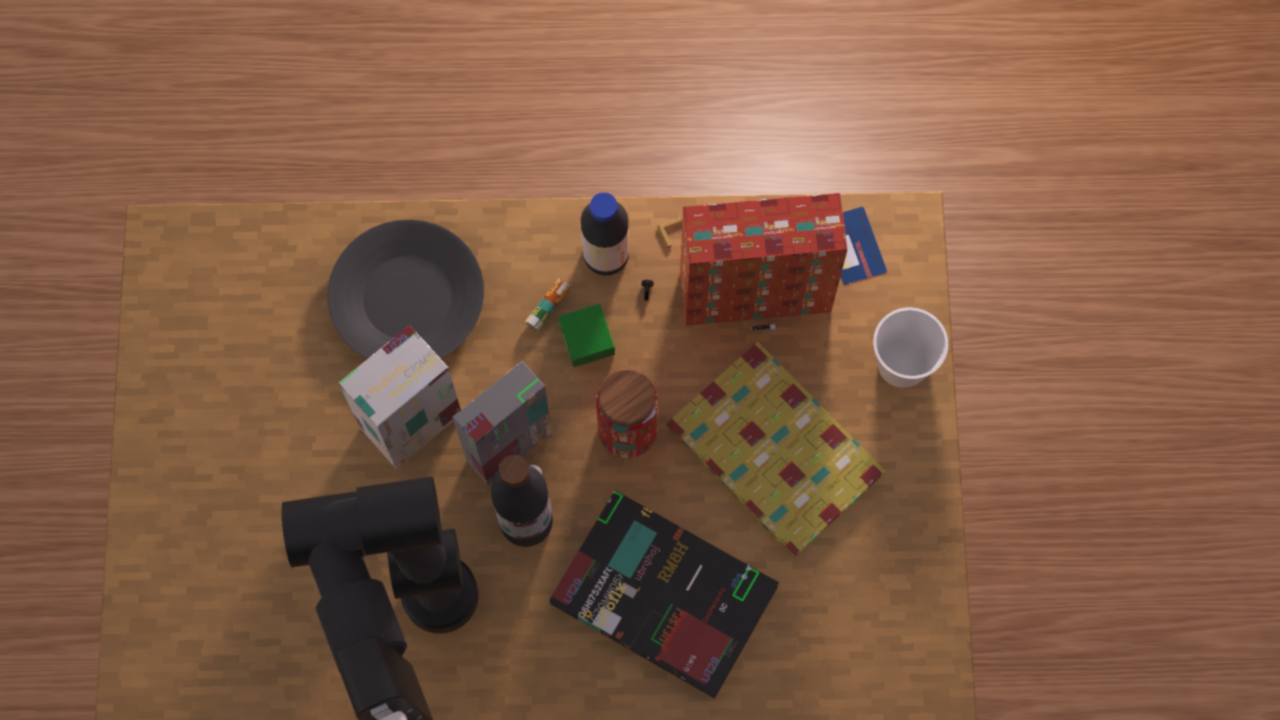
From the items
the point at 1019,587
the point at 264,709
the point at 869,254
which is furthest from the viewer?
the point at 1019,587

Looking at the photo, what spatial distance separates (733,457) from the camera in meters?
2.353

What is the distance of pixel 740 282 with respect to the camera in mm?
2288

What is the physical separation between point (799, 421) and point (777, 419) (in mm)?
25

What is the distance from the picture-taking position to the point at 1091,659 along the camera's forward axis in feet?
10.172

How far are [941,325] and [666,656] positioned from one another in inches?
18.77

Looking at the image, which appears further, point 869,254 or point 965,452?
point 965,452

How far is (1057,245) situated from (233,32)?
1370 millimetres

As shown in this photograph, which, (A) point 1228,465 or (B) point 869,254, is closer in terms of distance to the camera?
(B) point 869,254

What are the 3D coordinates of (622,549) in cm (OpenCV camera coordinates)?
(-1.9, 20.9, 231.1)

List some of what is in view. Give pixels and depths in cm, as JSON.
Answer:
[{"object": "box", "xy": [402, 396], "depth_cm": 220.4}, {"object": "plate", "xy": [405, 287], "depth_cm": 242.5}]

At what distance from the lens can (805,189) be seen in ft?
10.911

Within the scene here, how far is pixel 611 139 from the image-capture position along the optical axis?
131.97 inches

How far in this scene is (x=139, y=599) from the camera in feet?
7.612

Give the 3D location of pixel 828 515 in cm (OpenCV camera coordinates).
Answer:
(21.0, 17.3, 233.3)

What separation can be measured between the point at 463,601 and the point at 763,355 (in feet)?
1.446

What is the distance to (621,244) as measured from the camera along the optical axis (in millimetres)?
2357

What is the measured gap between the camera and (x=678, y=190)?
3326 mm
